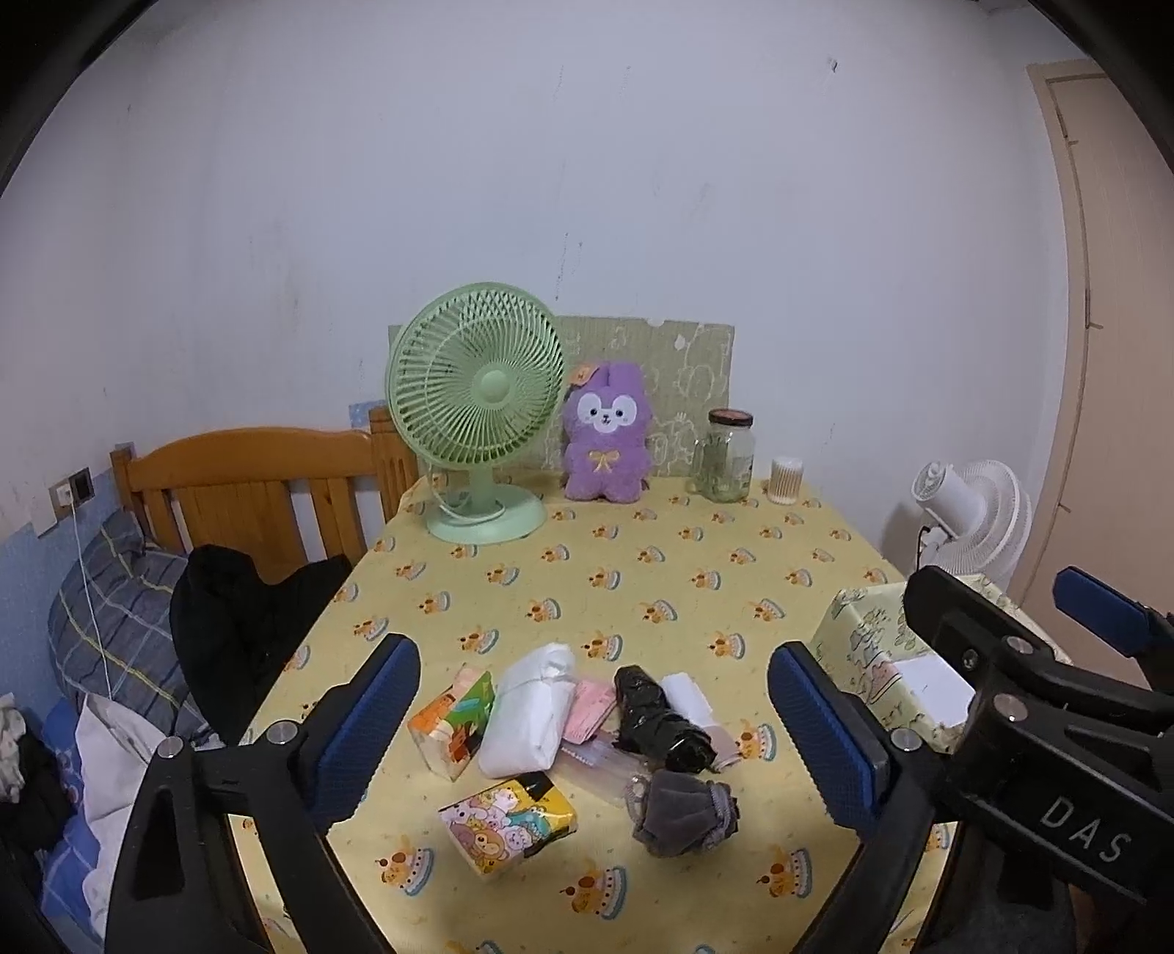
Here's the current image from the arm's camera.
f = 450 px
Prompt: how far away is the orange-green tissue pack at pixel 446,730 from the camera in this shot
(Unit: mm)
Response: About 255 millimeters.

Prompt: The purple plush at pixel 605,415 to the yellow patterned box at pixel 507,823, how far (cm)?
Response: 57.4 centimeters or so.

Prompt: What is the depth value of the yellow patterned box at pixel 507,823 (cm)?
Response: Its depth is about 21.8 centimeters.

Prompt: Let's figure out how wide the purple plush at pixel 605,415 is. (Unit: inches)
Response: Somewhere near 4.9 inches.

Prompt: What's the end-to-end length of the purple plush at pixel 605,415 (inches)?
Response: Looks like 8.9 inches.

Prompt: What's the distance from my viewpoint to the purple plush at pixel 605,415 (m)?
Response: Its depth is about 0.681 meters.

